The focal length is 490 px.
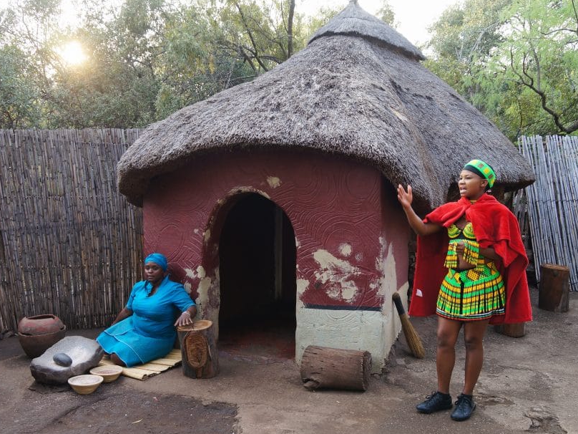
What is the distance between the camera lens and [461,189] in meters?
3.14

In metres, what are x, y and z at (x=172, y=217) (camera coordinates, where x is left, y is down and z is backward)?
(1.12, 0.00, -4.64)

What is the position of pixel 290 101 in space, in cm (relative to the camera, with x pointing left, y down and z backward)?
(-1, -98, -416)

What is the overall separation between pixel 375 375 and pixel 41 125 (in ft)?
37.5

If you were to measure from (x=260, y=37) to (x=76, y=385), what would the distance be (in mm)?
8810

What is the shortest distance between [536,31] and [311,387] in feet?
30.3

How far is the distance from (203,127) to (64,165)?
6.32ft

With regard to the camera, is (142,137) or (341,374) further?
(142,137)

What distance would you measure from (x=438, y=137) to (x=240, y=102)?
2074 mm

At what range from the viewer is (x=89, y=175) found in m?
5.33

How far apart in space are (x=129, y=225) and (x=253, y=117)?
91.6 inches

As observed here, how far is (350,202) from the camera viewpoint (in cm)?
394

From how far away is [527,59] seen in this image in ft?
34.4

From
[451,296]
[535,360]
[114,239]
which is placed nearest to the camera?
[451,296]

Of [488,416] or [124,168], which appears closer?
[488,416]

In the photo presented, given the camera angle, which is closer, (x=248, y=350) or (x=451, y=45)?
(x=248, y=350)

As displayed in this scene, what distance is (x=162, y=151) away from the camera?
14.1 ft

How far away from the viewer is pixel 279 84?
449 cm

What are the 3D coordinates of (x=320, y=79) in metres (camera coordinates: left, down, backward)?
(-0.28, -1.22, -4.37)

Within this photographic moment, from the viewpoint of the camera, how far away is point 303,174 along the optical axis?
4.05 meters

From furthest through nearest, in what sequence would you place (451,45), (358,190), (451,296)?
(451,45)
(358,190)
(451,296)

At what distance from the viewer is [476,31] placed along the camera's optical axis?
1632cm

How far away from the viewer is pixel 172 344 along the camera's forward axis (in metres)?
4.48
